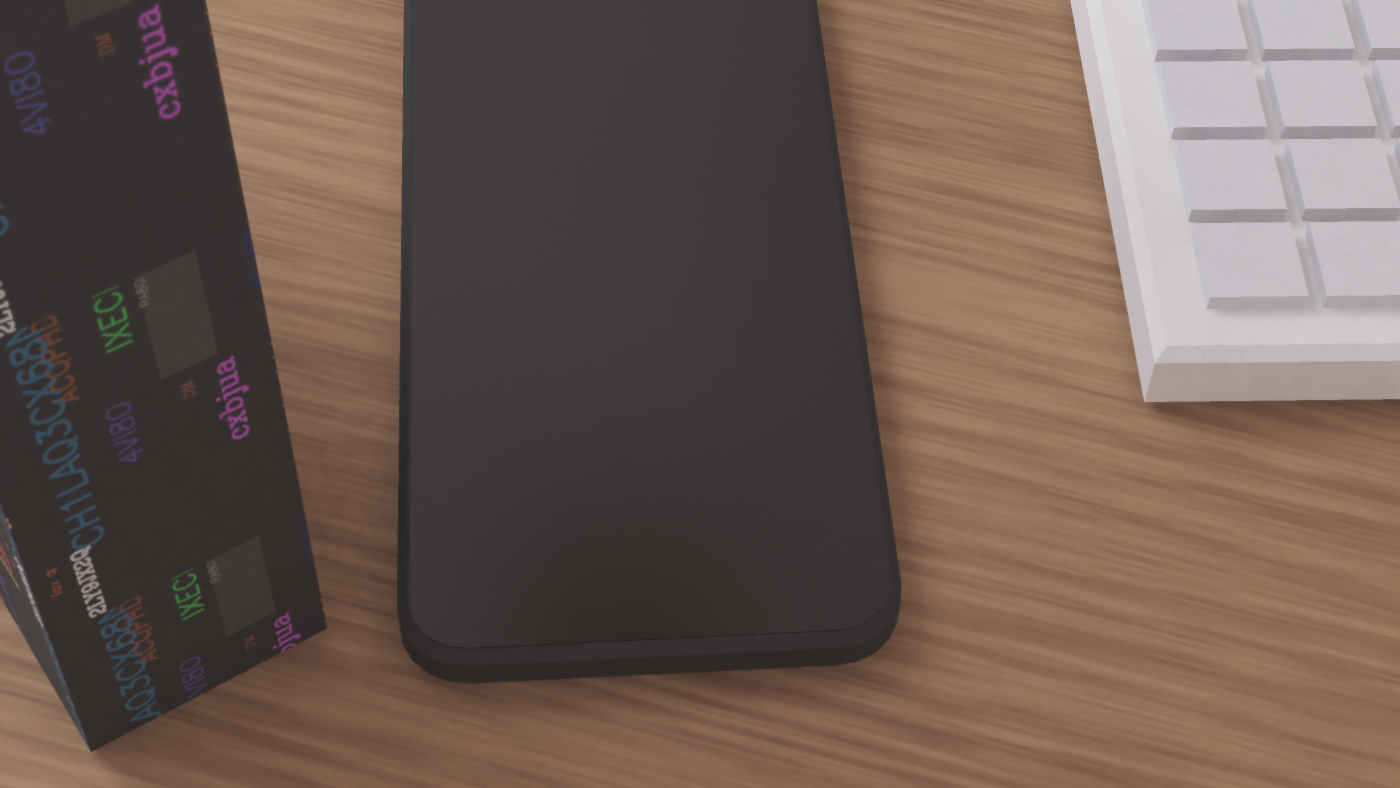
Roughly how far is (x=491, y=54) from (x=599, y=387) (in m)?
0.079

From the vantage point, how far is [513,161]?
0.408 m

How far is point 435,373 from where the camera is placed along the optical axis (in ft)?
1.244

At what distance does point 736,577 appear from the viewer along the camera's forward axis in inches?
14.01

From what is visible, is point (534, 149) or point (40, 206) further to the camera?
point (534, 149)

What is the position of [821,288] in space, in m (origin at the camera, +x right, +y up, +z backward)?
(0.020, 0.017, -0.392)

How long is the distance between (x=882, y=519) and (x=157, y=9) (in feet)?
0.495

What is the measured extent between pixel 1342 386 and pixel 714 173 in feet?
0.362

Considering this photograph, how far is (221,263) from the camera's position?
11.37 inches

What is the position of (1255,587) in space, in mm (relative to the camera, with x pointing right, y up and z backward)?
(86, -30, -367)

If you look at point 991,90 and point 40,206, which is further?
point 991,90

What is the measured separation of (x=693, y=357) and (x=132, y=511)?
104 mm

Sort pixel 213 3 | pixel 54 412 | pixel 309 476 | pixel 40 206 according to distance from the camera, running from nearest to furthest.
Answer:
pixel 40 206 → pixel 54 412 → pixel 309 476 → pixel 213 3

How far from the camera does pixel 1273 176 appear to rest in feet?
1.304

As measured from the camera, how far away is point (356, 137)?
0.423m

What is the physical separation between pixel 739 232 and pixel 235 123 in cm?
9.5

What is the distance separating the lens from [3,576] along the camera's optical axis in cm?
33.9

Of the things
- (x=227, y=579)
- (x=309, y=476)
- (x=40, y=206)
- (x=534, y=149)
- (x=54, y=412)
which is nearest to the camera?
(x=40, y=206)

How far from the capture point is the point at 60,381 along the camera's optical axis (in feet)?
0.940

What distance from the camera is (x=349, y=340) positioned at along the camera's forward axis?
394 mm

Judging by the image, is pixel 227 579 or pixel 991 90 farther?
pixel 991 90

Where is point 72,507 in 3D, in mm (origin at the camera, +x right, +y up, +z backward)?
(-80, -15, -304)

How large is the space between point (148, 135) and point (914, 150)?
0.610 feet
